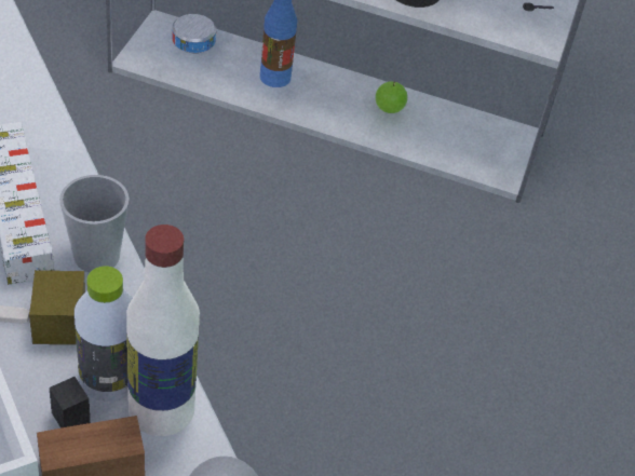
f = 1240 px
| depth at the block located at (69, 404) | 3.6 ft. |
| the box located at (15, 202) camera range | 4.1 ft. |
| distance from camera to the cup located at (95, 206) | 4.0 ft. |
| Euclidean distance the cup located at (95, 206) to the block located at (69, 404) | 0.8 ft. |
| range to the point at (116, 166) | 7.2 ft. |
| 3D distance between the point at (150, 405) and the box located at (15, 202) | 0.9 ft. |
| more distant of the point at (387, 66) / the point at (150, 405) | The point at (387, 66). |
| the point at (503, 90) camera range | 8.0 ft. |
